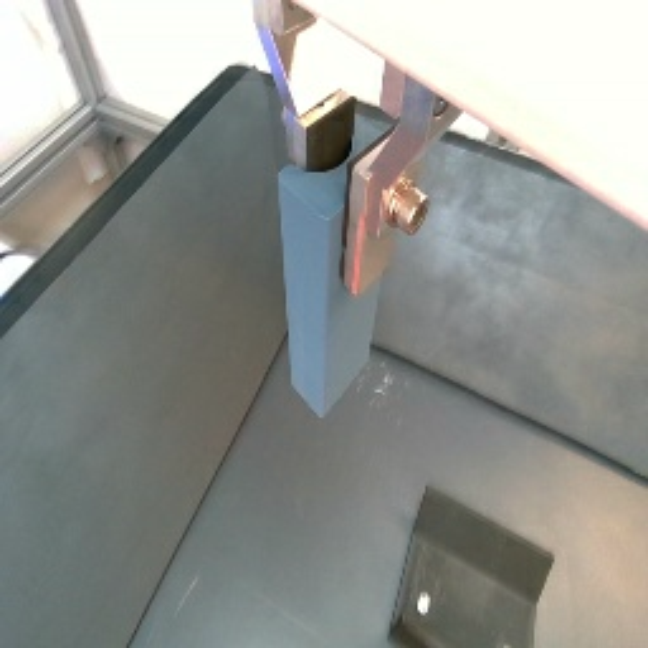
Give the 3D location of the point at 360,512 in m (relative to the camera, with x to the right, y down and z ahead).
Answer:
(0.046, 0.145, 0.411)

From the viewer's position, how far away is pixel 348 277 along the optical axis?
0.481 ft

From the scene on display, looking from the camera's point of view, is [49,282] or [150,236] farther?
[150,236]

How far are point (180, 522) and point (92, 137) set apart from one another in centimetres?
72.7

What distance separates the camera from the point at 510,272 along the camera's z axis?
442 millimetres

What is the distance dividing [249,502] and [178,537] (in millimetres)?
73

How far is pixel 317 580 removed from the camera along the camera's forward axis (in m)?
0.381

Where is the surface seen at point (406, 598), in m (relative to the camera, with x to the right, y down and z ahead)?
(0.084, 0.190, 0.367)

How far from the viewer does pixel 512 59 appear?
0.213 feet

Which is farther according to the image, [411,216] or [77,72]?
[77,72]

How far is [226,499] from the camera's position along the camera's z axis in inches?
16.42

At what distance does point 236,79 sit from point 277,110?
0.197 ft

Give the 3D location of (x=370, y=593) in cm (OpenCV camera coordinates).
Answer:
(5.2, 19.0, 37.5)

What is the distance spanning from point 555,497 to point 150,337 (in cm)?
43.6

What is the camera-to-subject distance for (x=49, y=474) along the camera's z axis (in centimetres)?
32.3

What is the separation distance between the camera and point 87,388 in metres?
0.348

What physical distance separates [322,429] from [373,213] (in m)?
0.351

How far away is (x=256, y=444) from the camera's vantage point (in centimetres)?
44.7

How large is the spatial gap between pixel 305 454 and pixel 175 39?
0.581m

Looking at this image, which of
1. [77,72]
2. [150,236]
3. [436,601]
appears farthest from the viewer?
[77,72]

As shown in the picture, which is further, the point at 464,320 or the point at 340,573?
the point at 464,320

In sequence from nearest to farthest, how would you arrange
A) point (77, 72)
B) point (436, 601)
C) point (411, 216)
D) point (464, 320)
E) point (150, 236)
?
point (411, 216) → point (436, 601) → point (150, 236) → point (464, 320) → point (77, 72)

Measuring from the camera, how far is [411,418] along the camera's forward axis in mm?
460
